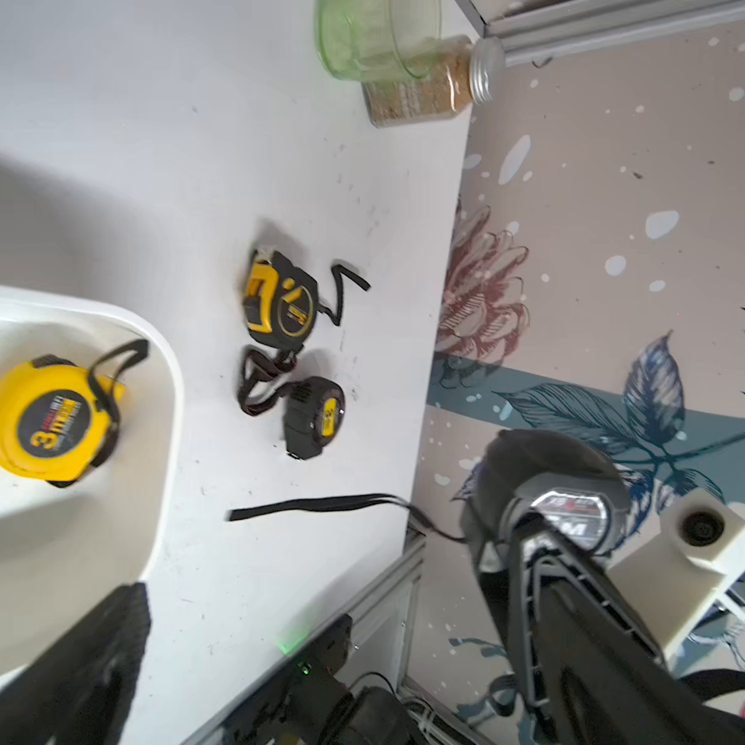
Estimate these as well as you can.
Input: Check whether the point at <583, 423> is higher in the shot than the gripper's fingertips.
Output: yes
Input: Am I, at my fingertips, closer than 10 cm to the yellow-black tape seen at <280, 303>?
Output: no
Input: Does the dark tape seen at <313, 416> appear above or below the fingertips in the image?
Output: above
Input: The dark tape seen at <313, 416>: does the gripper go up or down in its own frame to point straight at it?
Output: down
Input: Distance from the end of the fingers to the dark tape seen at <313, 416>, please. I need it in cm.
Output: 27.8
